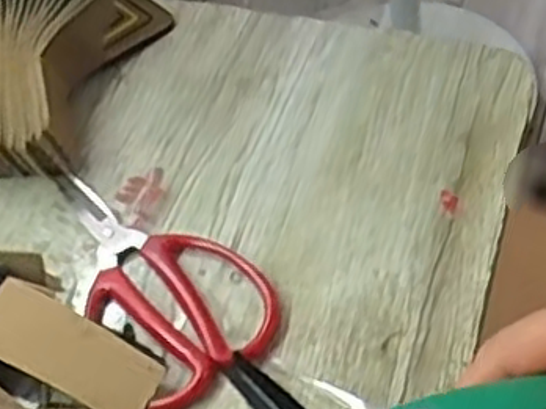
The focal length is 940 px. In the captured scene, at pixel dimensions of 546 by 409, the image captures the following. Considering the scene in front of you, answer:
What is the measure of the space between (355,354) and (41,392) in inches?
6.19

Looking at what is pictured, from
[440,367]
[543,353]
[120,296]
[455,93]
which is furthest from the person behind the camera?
[455,93]

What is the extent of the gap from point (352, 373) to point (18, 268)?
7.49 inches

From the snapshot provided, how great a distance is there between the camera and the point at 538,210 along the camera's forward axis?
1044 mm

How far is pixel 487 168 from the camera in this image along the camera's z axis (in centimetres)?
55.0

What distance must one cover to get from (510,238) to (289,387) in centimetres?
63.5

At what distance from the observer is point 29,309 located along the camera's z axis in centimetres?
49.8

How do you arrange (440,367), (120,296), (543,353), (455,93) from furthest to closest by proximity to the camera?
1. (455,93)
2. (120,296)
3. (440,367)
4. (543,353)

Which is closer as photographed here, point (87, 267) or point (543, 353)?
point (543, 353)

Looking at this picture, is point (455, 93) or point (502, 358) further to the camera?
point (455, 93)

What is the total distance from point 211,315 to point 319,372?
0.07 m

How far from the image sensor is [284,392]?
1.566 feet

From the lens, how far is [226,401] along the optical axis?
480 mm

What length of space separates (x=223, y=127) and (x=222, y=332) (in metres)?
0.15

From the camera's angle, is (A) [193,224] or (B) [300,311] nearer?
(B) [300,311]

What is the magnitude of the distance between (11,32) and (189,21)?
122mm

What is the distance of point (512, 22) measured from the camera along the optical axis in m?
1.55

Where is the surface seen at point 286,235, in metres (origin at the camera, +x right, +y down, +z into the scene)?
(0.008, 0.018, 0.542)

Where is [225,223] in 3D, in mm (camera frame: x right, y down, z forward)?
(-28, 11, 559)

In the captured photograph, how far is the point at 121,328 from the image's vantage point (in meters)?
0.52

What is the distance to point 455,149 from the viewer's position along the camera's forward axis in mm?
562

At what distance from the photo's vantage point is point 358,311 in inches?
19.89

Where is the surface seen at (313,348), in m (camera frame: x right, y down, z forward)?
(0.021, 0.076, 0.495)
